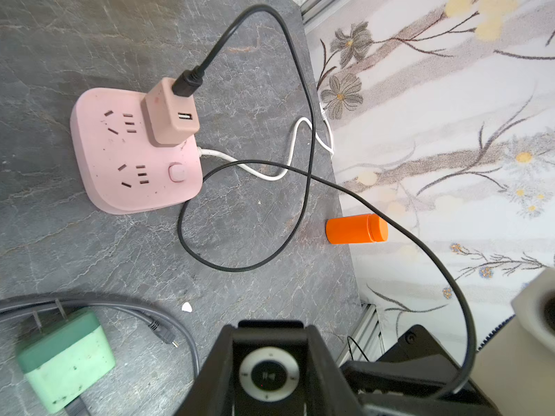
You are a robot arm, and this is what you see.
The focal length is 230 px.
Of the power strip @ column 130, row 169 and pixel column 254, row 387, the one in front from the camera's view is pixel column 254, row 387.
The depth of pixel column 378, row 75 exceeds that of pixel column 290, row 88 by 9 cm.
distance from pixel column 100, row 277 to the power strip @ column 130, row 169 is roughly 9 cm
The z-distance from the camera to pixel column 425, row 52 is 50 cm.
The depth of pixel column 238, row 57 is 36 cm.
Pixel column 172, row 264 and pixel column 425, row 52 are 62 cm apart.
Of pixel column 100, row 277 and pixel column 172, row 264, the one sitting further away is pixel column 172, row 264.
